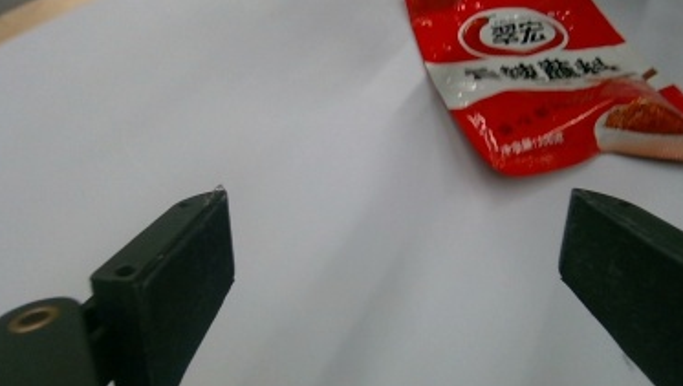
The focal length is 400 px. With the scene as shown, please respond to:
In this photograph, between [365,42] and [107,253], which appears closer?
[107,253]

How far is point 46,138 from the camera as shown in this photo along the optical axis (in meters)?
0.263

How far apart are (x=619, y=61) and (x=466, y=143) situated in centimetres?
14.6

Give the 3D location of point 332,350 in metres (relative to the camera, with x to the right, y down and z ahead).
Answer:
(-0.004, 0.070, 0.179)

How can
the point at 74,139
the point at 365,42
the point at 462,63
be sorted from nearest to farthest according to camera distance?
1. the point at 74,139
2. the point at 462,63
3. the point at 365,42

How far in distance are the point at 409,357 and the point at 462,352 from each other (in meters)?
0.024

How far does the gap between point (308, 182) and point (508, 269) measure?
11.8 cm

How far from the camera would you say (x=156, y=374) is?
0.068 meters

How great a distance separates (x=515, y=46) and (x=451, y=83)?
0.072m

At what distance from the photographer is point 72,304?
66 millimetres

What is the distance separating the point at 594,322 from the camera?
180 mm

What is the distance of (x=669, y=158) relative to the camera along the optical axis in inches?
9.12

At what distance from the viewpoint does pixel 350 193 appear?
227mm

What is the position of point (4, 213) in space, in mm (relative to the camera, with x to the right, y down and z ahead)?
(-191, 11, 230)

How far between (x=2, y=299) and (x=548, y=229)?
27.9 centimetres

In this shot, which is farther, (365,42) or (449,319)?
(365,42)

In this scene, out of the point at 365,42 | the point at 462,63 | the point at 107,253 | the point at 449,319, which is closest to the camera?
the point at 449,319

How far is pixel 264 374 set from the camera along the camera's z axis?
6.87 inches

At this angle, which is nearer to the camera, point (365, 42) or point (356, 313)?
point (356, 313)

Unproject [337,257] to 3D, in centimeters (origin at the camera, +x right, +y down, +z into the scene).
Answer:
(-0.2, 3.3, 20.5)

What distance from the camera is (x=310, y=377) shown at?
17.3cm

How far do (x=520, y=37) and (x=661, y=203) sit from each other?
0.522 ft

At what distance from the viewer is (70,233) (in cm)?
22.0
